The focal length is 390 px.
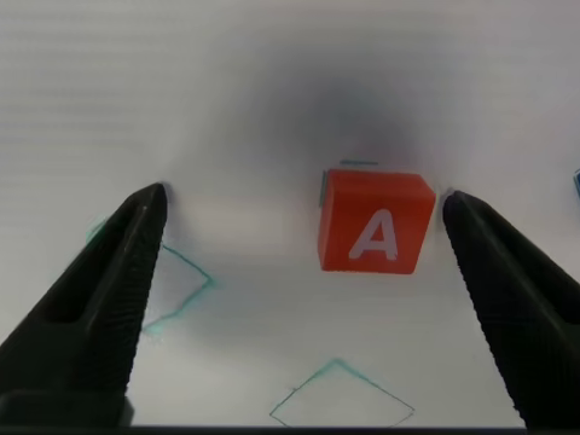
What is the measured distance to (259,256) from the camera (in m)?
0.138

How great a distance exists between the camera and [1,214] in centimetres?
12.3

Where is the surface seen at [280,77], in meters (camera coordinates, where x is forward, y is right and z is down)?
(0.108, -0.003, -0.039)

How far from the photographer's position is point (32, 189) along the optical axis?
0.391ft

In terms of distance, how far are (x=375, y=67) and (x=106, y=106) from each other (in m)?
0.076

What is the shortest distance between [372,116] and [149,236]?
72 mm

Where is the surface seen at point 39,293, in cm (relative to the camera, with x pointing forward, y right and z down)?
(13.9, -9.3, 2.8)

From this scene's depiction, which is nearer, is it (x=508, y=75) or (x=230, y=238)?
(x=508, y=75)

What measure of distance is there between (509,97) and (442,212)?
0.130 ft

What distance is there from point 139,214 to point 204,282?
47 millimetres

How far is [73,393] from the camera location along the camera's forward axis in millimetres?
61

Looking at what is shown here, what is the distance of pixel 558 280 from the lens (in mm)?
89

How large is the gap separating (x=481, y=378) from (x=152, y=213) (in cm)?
16.2

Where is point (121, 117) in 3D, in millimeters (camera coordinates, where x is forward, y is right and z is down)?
(110, -49, -29)

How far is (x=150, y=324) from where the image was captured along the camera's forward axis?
0.493 ft

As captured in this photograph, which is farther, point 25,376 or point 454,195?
point 454,195

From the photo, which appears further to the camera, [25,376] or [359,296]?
[359,296]

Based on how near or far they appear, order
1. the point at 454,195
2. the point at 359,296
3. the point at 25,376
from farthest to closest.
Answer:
1. the point at 359,296
2. the point at 454,195
3. the point at 25,376

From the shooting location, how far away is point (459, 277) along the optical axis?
0.148m

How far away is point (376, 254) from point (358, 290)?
32 millimetres

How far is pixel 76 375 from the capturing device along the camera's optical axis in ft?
0.216

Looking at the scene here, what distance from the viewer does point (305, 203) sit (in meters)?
0.129

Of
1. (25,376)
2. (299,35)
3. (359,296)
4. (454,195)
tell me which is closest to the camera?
(25,376)
